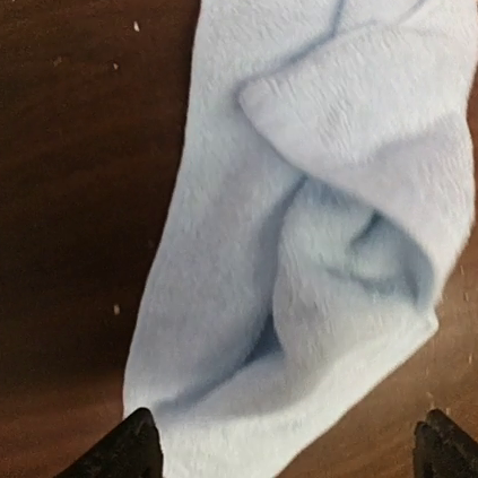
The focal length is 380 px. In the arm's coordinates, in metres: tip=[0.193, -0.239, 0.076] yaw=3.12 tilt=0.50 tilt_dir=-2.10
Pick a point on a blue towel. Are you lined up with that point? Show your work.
Blue towel: at (321, 219)
Going straight down, the gripper lands at: (251, 364)
Offset right in the picture ≈ 0.031 m
Offset up in the picture ≈ 0.060 m
Picture right, in the arm's axes = (cos(yaw), sin(yaw)) = (cos(3.12), sin(3.12)) = (-1.000, 0.022)
Picture up, in the arm's axes = (-sin(yaw), cos(yaw)) = (-0.022, -1.000)
Move = offset right · picture right + offset up · picture up = 0.031 · (-1.000, 0.022) + 0.060 · (-0.022, -1.000) = (-0.032, -0.059) m
Target = tip + move = (0.193, -0.239) + (-0.032, -0.059) = (0.161, -0.298) m
Length of the move = √((-0.032)² + (-0.059)²) = 0.067 m
Lined up (within 0.02 m)? 0.067 ≥ 0.02, so no
